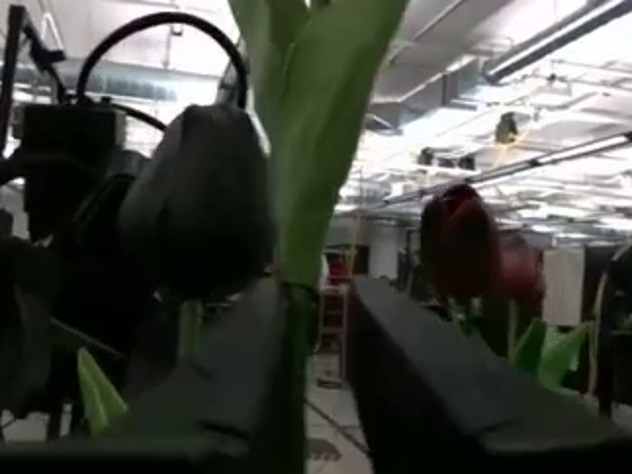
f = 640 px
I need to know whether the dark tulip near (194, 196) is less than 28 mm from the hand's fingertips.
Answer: No.
